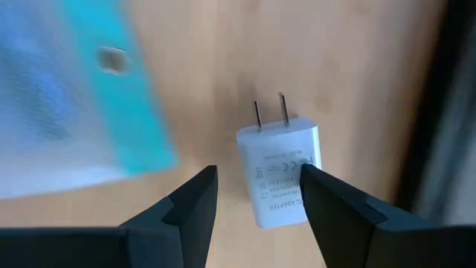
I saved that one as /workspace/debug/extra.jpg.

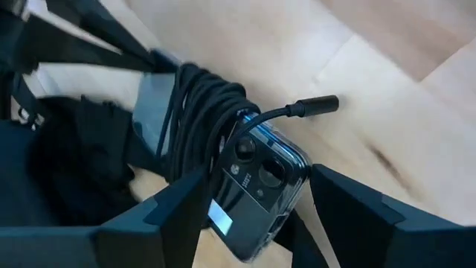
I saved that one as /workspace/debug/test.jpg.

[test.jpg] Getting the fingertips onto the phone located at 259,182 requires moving 0 mm left, 6 mm down and 4 mm forward.
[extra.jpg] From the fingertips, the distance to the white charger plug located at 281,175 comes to 9 mm.
